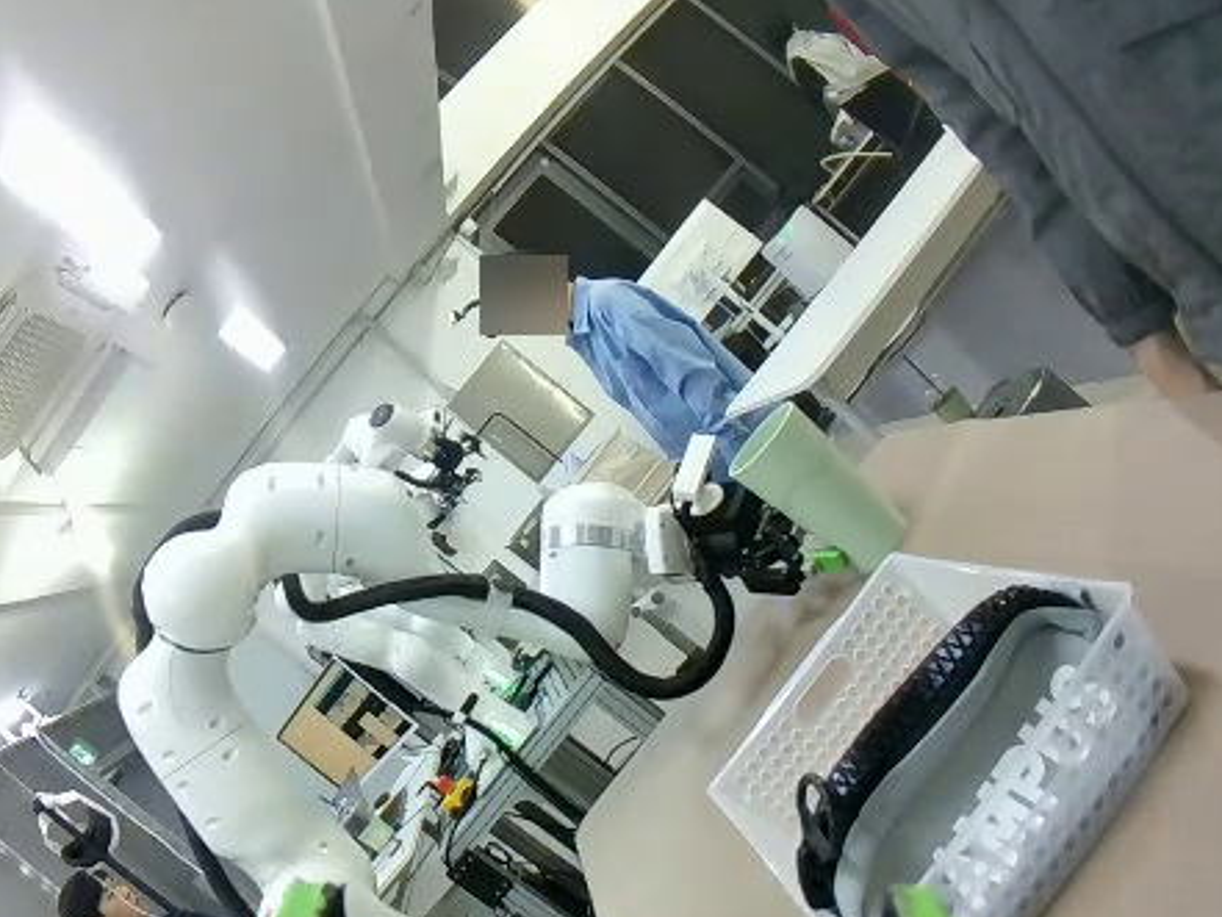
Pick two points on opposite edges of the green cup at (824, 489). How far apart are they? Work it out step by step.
Real size ≈ 7.4 cm
Opposite edges: (797, 519), (852, 460)
Apparent size = √((852 - 797)² + (519 - 460)²) = 81 px
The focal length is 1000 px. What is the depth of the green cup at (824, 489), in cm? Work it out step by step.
Depth = focal length · real size / apparent size = 1000 · 7.4 / 81 = 91.4 cm
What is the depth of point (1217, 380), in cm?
57.9
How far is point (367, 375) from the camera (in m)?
5.500
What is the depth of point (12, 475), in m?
3.035
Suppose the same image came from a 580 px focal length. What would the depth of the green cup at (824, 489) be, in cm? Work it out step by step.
Depth = focal length · real size / apparent size = 580 · 7.4 / 81 = 53.0 cm
